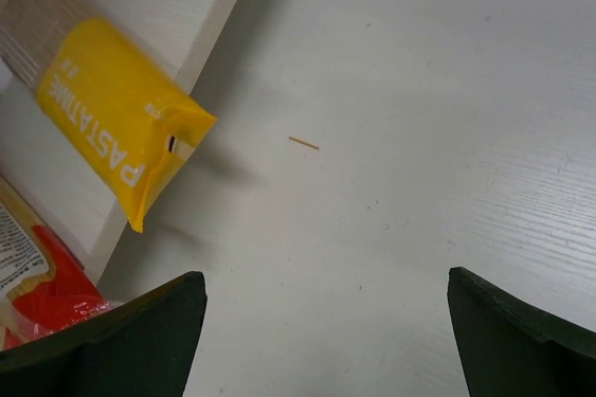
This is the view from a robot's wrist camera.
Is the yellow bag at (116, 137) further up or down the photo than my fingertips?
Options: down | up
up
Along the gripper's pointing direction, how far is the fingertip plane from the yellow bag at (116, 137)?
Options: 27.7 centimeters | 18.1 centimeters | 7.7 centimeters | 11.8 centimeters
11.8 centimeters
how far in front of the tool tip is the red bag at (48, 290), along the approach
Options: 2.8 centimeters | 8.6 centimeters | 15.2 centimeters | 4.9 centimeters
4.9 centimeters
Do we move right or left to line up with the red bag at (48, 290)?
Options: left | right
left
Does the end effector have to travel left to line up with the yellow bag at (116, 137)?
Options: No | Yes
Yes
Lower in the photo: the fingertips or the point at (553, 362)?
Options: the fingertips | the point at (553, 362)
the point at (553, 362)
